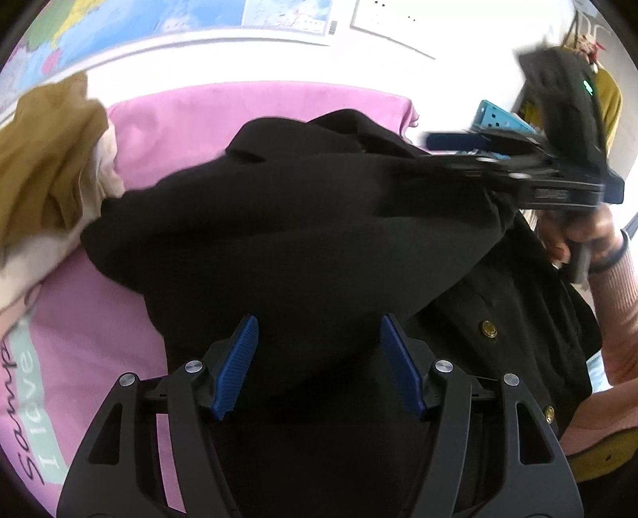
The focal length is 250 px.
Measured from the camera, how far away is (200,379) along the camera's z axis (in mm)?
64

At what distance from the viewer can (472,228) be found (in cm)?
14.4

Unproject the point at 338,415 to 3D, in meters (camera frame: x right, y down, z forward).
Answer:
(0.009, 0.077, 0.104)

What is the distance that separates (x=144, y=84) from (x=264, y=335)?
0.346 meters

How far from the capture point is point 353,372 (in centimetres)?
11.7

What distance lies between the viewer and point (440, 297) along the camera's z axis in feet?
0.493

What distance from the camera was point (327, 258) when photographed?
0.402 ft

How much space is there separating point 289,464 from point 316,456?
13 mm

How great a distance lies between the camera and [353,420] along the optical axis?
101 mm

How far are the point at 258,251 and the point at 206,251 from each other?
0.029m

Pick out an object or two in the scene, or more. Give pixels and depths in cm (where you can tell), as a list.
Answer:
- large black garment (295,223): 13.0 cm
- pink sheet (207,115): 28.3 cm
- pink sleeve (614,318)

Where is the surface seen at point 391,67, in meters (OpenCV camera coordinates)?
(0.139, -0.372, 0.357)

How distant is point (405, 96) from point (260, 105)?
327 mm

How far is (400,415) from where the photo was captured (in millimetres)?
102

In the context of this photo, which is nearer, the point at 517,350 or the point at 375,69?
the point at 517,350

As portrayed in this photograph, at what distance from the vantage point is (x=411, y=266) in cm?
13.0

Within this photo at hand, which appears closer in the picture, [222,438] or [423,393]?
[423,393]

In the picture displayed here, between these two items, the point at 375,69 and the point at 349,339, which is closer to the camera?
the point at 349,339
